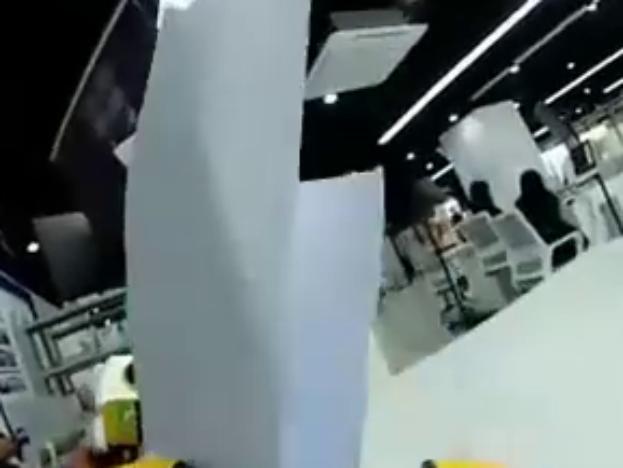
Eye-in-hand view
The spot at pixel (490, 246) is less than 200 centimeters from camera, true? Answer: No.
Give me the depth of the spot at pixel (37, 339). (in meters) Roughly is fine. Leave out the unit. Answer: 4.78
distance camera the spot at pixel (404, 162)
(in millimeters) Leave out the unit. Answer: 6009
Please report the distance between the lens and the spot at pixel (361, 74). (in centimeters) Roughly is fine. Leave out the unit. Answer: 375
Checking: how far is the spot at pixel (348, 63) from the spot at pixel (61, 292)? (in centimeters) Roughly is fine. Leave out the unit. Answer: 285
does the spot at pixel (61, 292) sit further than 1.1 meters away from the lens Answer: Yes.
